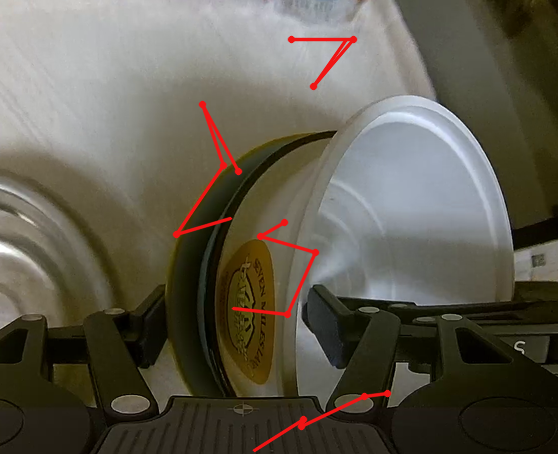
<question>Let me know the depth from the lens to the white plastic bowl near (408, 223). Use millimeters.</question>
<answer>212 mm</answer>
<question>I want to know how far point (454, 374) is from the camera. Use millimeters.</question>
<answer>68 mm</answer>
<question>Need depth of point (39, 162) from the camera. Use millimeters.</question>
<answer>221 mm</answer>
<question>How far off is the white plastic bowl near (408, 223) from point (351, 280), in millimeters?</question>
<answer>48 mm</answer>
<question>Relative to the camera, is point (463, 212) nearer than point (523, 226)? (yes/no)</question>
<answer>yes</answer>
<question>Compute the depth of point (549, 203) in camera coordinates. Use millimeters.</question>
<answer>277 mm</answer>
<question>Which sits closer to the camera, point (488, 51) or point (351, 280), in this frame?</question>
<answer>point (351, 280)</answer>
